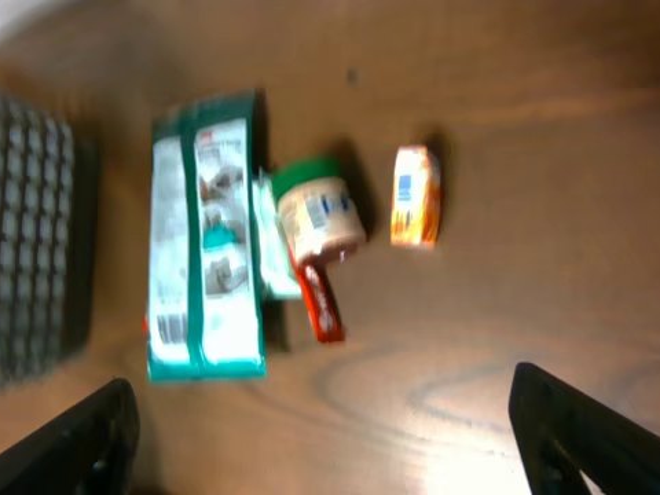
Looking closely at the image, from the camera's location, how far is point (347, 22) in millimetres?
439

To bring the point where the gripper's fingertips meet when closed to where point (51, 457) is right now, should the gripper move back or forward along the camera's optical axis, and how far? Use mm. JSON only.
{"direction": "back", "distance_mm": 34}

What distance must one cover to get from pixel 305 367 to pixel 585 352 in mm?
237

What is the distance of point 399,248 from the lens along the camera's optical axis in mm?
400

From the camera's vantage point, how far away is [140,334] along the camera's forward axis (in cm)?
54.7

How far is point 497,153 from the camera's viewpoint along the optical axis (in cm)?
36.5

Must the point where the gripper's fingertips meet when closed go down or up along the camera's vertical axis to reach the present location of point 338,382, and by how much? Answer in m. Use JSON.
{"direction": "down", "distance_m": 0.092}

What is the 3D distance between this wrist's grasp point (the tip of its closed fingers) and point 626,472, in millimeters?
55

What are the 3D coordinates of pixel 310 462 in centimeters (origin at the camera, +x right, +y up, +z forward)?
(-1.9, -20.6, 42.6)

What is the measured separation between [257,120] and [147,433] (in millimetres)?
393

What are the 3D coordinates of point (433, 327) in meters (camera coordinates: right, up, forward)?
(0.087, -0.068, 0.381)

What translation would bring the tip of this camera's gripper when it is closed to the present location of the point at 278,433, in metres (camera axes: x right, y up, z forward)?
(-0.048, -0.152, 0.350)

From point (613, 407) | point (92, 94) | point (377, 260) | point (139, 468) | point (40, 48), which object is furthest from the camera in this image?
point (40, 48)

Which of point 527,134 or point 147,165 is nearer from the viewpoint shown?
point 527,134

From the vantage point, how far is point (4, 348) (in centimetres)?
50.0

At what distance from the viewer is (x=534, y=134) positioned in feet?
1.160

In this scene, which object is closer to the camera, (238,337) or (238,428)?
(238,337)

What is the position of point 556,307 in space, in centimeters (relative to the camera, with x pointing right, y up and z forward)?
(16.9, -4.5, 34.0)

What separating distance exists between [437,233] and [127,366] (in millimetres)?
422

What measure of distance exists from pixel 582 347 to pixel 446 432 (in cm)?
12.5

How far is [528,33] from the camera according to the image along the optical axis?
0.361 metres

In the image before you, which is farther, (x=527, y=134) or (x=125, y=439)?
(x=527, y=134)

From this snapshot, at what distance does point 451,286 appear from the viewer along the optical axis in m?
0.376

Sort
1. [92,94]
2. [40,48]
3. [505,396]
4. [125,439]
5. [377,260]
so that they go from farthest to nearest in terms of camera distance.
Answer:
[40,48], [92,94], [377,260], [505,396], [125,439]

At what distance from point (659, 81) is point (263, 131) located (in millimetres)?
343

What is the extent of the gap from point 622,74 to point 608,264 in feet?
0.454

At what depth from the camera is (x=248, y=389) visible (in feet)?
1.528
